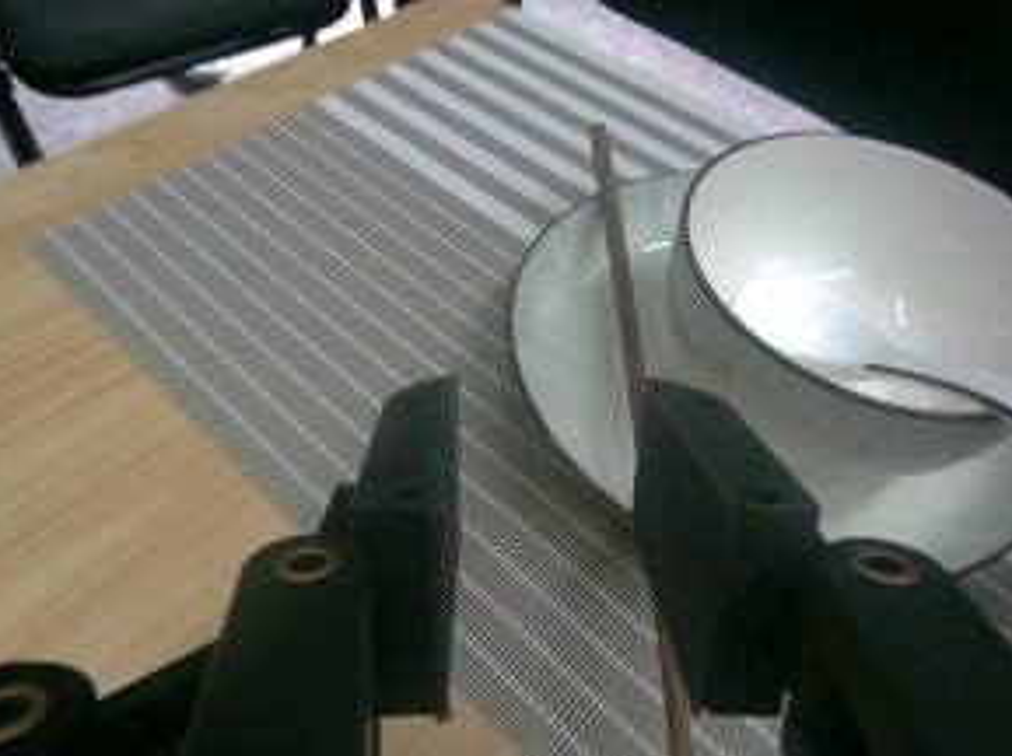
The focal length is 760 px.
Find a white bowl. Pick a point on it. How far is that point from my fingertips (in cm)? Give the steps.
Where the fingertips would meet: pixel (544, 471), depth ≈ 11.4 cm
White bowl: pixel (831, 215), depth ≈ 25.0 cm
Ahead = object depth - fingertip depth = 25.0 - 11.4 = 13.6 cm
Right of the fingertips ≈ 10.7 cm
Down from the fingertips ≈ -7.5 cm
Total distance = √(ahead² + right² + down²) = √(13.6² + 10.7² + (-7.5)²) = 18.9 cm
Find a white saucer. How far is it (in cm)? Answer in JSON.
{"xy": [957, 512], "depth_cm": 23.0}
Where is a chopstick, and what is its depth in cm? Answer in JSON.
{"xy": [618, 264], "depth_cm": 27.4}
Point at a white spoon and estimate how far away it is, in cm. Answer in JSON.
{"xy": [810, 327], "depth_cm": 24.7}
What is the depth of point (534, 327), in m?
0.26
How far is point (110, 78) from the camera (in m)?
0.75
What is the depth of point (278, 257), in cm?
30.8
